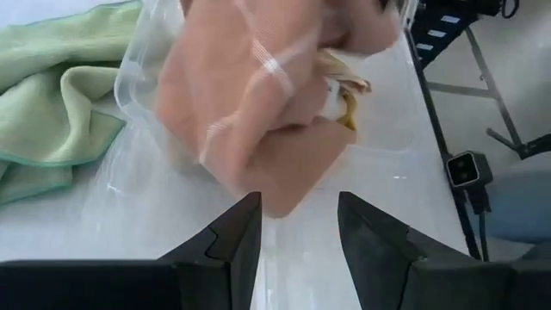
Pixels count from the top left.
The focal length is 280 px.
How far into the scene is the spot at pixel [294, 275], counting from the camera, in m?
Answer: 0.324 meters.
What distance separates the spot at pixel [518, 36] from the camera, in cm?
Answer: 240.3 centimeters.
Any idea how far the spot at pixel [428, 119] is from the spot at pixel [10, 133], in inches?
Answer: 21.8 inches.
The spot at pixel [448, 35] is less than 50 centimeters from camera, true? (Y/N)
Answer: N.
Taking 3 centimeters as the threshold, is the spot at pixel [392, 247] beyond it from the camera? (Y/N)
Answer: Y.
